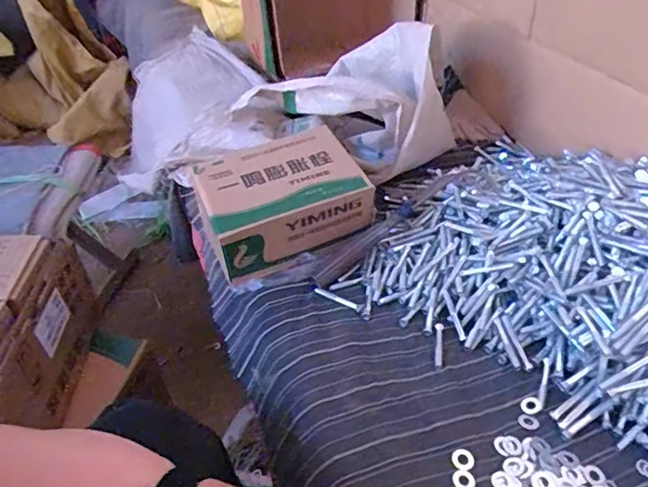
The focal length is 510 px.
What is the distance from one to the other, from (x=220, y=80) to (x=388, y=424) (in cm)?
70.6

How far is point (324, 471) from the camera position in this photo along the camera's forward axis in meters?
0.40

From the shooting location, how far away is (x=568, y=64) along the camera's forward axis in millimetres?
712

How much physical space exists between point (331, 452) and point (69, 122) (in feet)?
4.63

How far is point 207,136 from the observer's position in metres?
0.72

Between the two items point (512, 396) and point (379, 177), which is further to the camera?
point (379, 177)

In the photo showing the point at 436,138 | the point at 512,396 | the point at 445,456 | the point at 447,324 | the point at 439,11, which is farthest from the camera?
the point at 439,11

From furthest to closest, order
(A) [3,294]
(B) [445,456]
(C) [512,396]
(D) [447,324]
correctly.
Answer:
(A) [3,294] > (D) [447,324] > (C) [512,396] > (B) [445,456]

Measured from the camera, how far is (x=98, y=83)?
1.62 metres

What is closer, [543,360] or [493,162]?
[543,360]

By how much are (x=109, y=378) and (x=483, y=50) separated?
2.674ft

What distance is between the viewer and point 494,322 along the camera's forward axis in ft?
1.69

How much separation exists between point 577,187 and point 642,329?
0.18 meters

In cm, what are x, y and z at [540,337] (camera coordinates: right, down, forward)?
(21.2, 9.2, 49.7)

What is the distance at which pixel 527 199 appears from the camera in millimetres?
577

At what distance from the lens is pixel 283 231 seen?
0.55 meters

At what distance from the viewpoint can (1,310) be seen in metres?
0.63

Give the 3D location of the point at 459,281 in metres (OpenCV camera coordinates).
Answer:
(0.147, 0.041, 0.550)

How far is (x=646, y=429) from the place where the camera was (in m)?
0.43

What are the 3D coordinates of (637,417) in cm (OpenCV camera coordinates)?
(26.7, 14.8, 43.1)

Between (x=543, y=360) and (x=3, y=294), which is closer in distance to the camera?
(x=543, y=360)

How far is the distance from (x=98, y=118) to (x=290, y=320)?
3.996 ft

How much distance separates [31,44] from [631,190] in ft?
5.25
